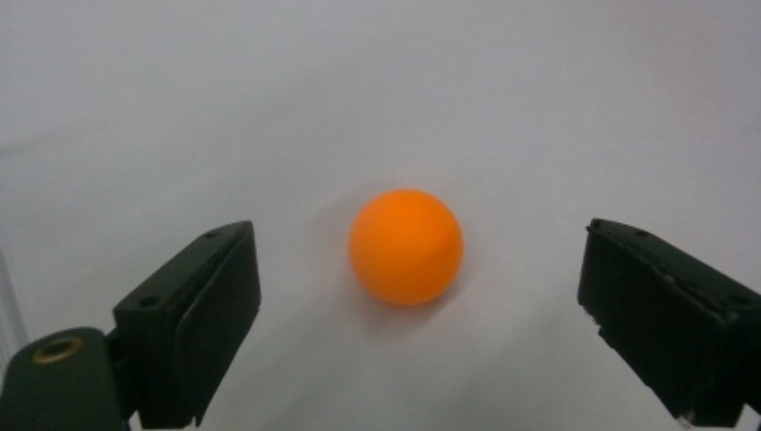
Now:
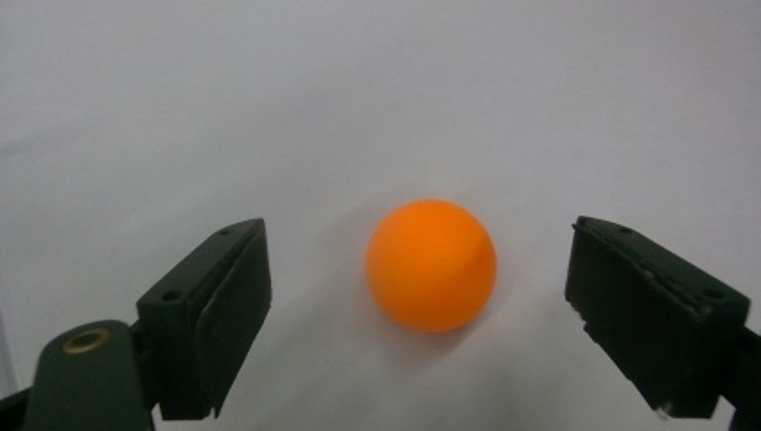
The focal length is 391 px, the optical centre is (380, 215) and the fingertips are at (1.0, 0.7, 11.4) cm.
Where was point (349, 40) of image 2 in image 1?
[335, 41]
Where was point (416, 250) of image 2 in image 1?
[393, 235]
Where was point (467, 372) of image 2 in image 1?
[441, 340]
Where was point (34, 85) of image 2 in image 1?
[34, 87]
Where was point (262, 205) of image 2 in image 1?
[252, 198]
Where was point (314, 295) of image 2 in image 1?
[301, 281]
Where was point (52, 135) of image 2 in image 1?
[53, 135]
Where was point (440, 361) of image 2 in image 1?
[416, 331]
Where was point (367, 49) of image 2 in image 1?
[352, 50]
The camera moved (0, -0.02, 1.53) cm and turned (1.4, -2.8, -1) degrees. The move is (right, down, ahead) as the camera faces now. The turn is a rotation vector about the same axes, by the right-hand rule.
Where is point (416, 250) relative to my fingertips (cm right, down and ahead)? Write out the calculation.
Same point in image 1: (393, 235)
Lens distortion: small
Corrected for the turn = (393, 235) rotated by (-1.4, 2.8, 1) degrees = (412, 245)
Parallax in y = 245 - 250 = -5 px, too small to triangulate
Estimated depth ~ 10.6 cm
Right of the camera = (x - centre x) * depth / focal length = (416 - 380) * 10.6 / 391 = 1.0 cm
Down from the camera = (y - centre y) * depth / focal length = (250 - 215) * 10.6 / 391 = 0.9 cm
Offset = (right, down, depth) - fingertips = (1.0, 0.9, 10.6) - (1.0, 0.7, 11.4) = (0.0, 0.2, -0.8) cm
Between the fingers? yes
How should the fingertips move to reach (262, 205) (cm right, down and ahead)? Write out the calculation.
Same point in image 1: (252, 198)
Lens distortion: small
Corrected for the turn = (252, 198) rotated by (-1.4, 2.8, 1) degrees = (273, 206)
Parallax in x = 273 - 262 = 11 px
Pixels from centre = 273 - 380 = -107 px
Depth = (focal length * move right - pixels from centre * move ahead) / parallax = (391 * 0 - (-107) * 1.53) / 11 = (0 - (-163.71)) / 11 = 163.71 / 11 = 14.9 cm
Right of the camera = (x - centre x) * depth / focal length = (262 - 380) * 14.9 / 391 = -4.5 cm
Down from the camera = (y - centre y) * depth / focal length = (205 - 215) * 14.9 / 391 = -0.4 cm
Offset = (right, down, depth) - fingertips = (-4.5, -0.4, 14.9) - (1.0, 0.7, 11.4) = (-5.5, -1.1, 3.5) cm
Between the fingers? no
